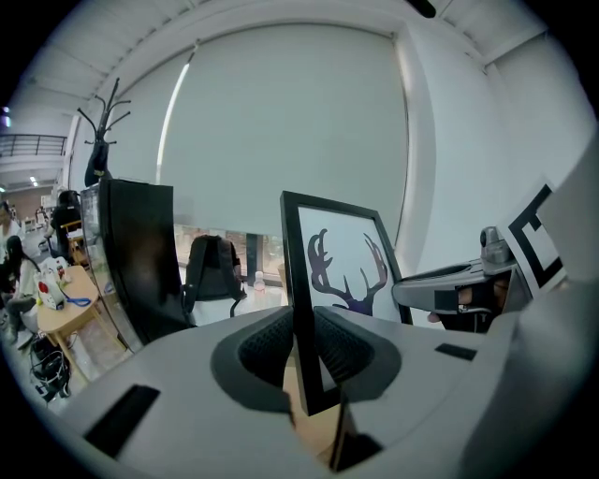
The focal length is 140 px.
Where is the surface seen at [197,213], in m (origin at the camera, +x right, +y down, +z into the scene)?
(-0.661, -0.159, 0.774)

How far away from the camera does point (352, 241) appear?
15.4cm

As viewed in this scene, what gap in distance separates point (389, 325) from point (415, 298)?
92 millimetres

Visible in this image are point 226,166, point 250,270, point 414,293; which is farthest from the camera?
point 250,270

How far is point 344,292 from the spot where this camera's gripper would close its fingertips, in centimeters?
4.2

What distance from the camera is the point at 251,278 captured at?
910 mm

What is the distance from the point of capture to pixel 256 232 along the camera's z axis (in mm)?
786

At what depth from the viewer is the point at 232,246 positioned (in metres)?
0.846

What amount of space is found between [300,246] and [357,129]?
83.8 centimetres

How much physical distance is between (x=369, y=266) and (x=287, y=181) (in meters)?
0.673

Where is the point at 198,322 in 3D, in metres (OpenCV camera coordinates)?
(-0.706, 0.577, 0.757)

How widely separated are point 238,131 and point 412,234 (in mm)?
1143

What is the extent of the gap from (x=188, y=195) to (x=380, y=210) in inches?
46.64

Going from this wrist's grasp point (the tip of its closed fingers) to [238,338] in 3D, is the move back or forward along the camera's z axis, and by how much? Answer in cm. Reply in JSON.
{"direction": "back", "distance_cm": 5.1}

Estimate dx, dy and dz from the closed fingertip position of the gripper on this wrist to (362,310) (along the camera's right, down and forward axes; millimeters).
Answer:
(56, 21, 21)

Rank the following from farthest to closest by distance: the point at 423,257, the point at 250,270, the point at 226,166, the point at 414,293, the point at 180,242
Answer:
the point at 180,242, the point at 250,270, the point at 226,166, the point at 423,257, the point at 414,293

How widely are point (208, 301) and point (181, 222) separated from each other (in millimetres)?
567

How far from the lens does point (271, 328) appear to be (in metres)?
0.080

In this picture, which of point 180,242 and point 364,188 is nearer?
point 364,188

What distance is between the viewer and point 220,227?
0.788 metres

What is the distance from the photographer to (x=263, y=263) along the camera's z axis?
1.006 metres

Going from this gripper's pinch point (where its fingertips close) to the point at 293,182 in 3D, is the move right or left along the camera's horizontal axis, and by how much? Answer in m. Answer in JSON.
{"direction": "left", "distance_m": 0.051}

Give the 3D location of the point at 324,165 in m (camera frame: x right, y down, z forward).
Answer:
(0.119, -0.388, 0.687)

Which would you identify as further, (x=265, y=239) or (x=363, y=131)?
(x=265, y=239)

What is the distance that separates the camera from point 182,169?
710 mm

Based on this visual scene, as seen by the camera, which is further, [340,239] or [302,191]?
[302,191]

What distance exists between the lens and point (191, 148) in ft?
2.217
